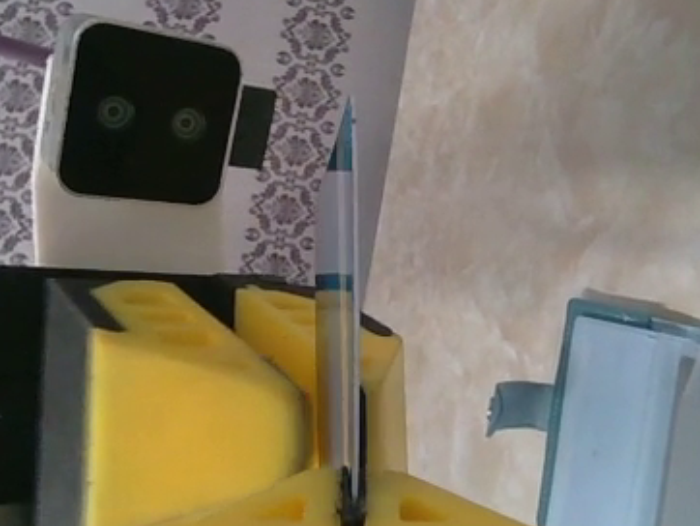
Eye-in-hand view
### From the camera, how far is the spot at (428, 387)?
roughly 50.6 cm

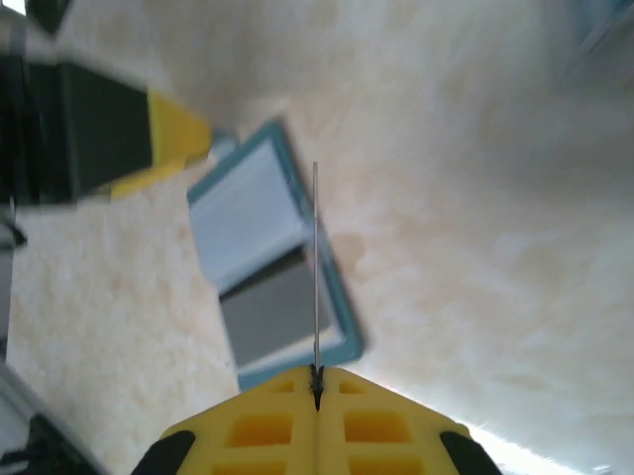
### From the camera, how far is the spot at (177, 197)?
roughly 32.1 cm

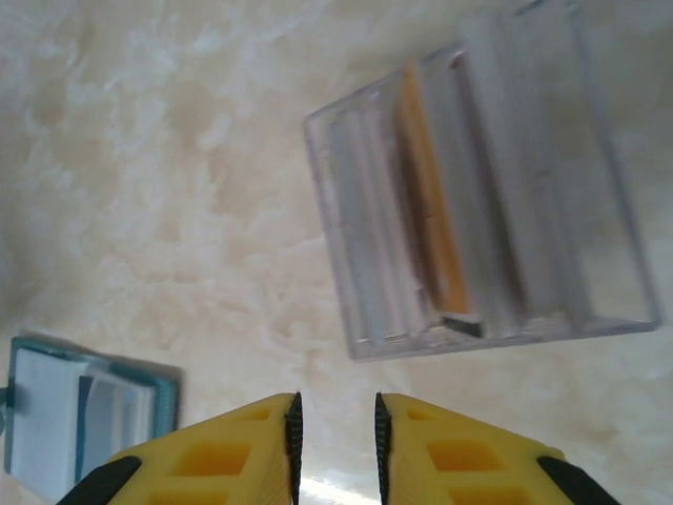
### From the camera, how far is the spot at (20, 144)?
roughly 31.4 cm

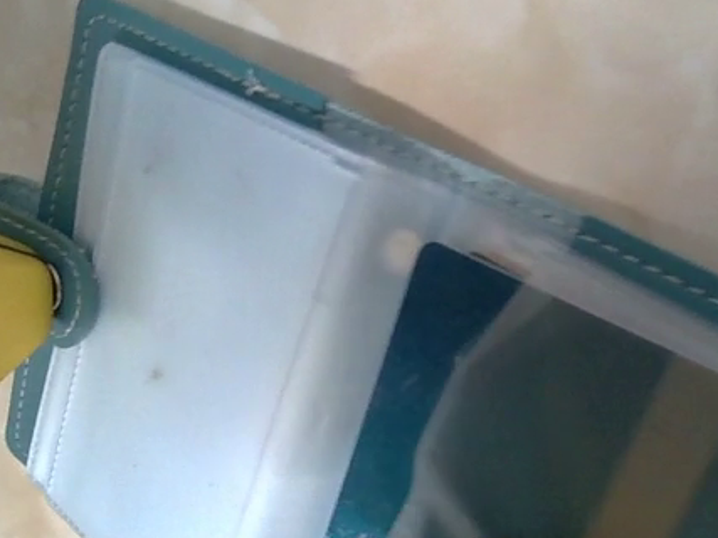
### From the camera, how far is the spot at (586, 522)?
roughly 8.2 cm

